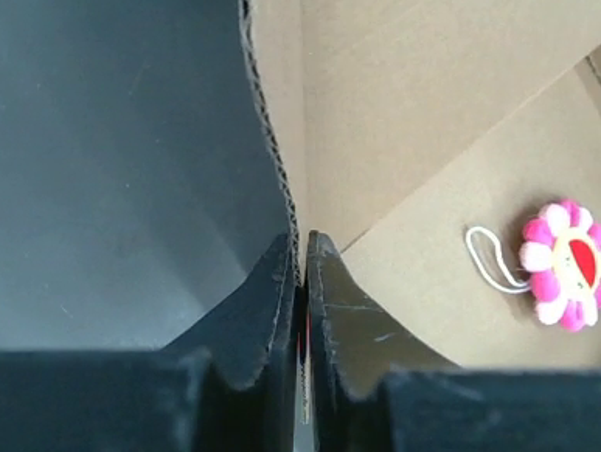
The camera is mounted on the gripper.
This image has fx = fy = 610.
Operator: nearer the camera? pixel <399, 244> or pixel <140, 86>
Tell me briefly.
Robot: Of pixel <399, 244> and pixel <140, 86>, the camera is closer to pixel <140, 86>.
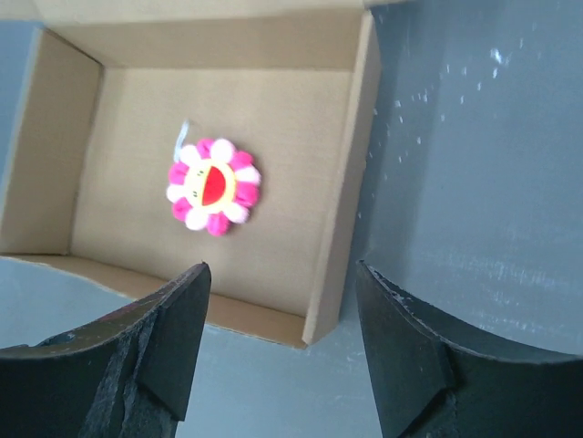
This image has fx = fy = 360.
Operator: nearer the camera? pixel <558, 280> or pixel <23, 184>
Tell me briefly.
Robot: Of pixel <558, 280> and pixel <23, 184>, the camera is closer to pixel <558, 280>.
